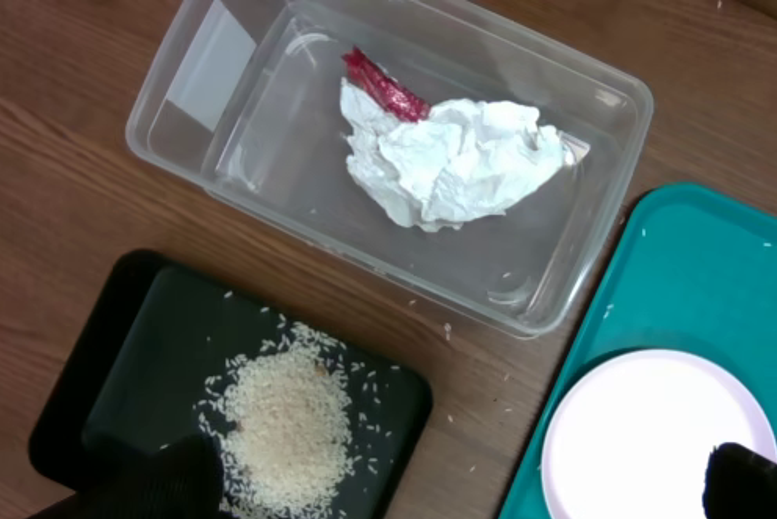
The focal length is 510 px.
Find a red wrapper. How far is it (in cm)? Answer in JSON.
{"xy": [395, 99], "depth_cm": 39.2}
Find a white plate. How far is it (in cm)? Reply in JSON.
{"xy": [660, 405], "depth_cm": 41.6}
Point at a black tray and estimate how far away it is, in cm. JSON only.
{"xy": [173, 322], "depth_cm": 42.3}
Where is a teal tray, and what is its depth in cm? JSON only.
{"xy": [730, 287], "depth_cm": 42.6}
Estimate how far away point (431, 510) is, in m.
0.416
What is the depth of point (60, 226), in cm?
43.4
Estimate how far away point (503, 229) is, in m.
0.429
